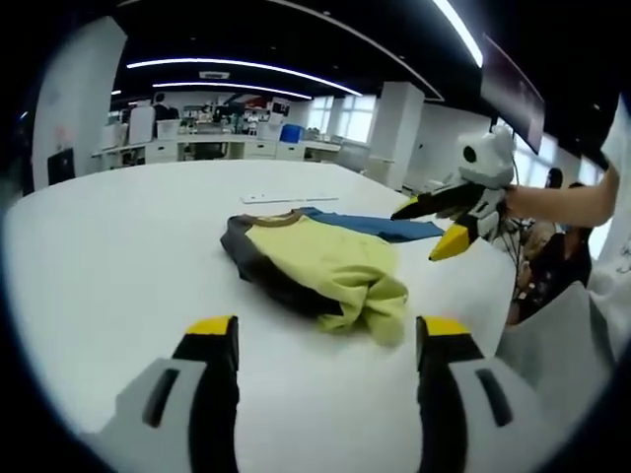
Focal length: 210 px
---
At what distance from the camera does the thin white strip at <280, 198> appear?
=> 56.5 centimeters
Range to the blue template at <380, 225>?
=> 52.3 centimeters
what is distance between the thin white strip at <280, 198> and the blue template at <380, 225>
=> 27.9 centimeters
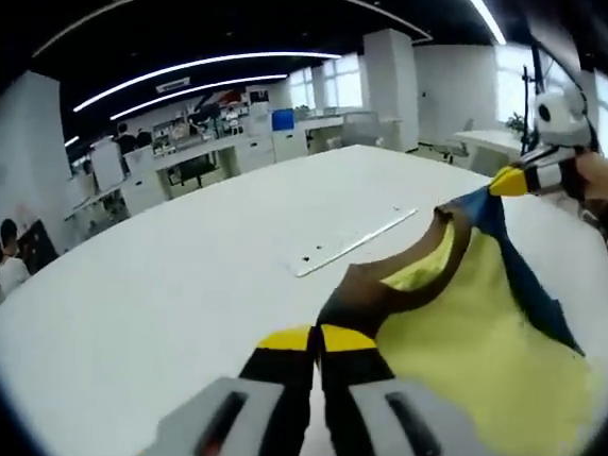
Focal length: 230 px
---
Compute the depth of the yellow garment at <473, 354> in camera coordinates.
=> 14.9 centimeters
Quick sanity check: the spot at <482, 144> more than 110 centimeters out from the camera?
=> yes
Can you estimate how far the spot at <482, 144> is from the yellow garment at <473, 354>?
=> 220.1 centimeters
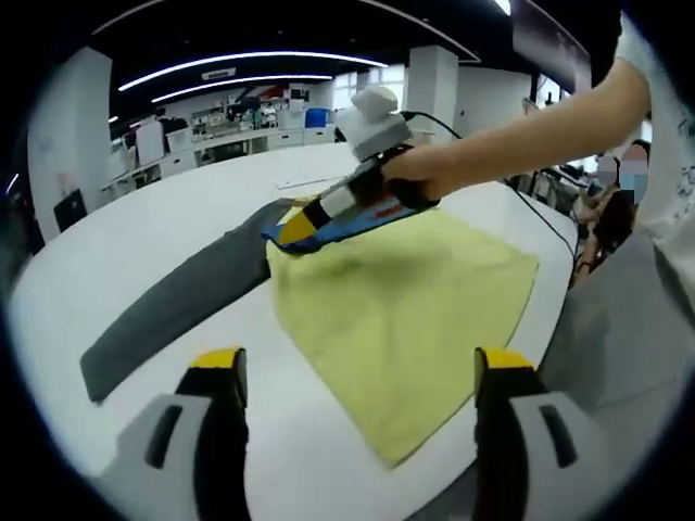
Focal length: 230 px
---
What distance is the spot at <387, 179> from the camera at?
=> 23.5 centimeters
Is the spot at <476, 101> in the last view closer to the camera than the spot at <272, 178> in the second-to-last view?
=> no
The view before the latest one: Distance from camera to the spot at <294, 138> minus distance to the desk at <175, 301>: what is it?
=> 196.9 centimeters
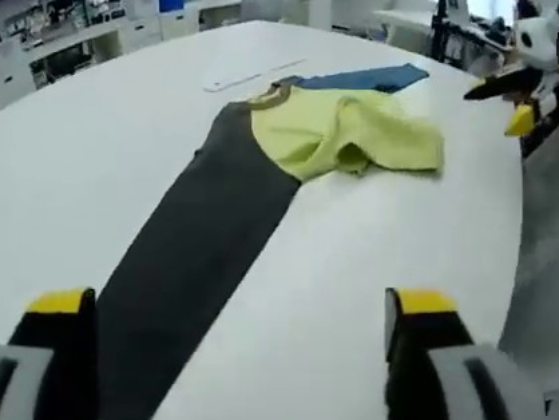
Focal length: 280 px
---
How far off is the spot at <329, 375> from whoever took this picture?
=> 18.5 centimeters
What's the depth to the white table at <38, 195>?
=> 29.4 centimeters
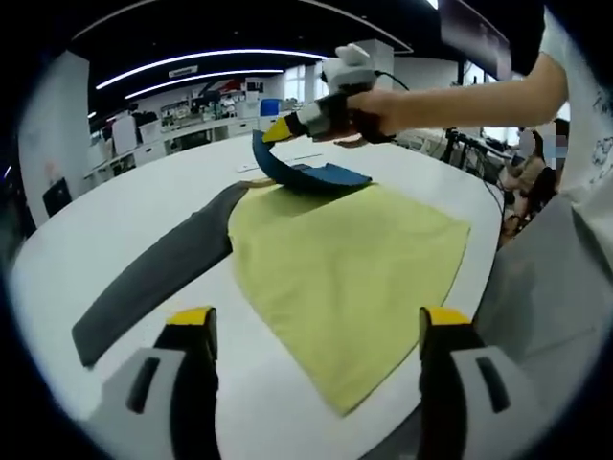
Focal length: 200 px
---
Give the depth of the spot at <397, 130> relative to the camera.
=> 24.4 centimeters
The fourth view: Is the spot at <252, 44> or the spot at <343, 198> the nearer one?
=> the spot at <343, 198>
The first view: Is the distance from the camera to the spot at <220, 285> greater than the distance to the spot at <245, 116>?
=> no
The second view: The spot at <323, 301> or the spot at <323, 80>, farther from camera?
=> the spot at <323, 80>
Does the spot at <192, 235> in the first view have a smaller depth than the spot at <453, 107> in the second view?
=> yes
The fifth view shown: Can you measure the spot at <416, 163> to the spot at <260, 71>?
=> 689.0 centimeters
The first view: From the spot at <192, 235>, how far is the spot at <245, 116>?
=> 597.7 centimeters
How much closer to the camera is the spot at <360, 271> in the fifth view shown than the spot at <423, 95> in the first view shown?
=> 351.3 centimeters
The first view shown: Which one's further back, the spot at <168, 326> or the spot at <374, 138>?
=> the spot at <374, 138>
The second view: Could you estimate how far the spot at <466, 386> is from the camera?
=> 12.5 centimeters
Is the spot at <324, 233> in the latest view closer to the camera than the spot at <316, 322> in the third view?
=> no
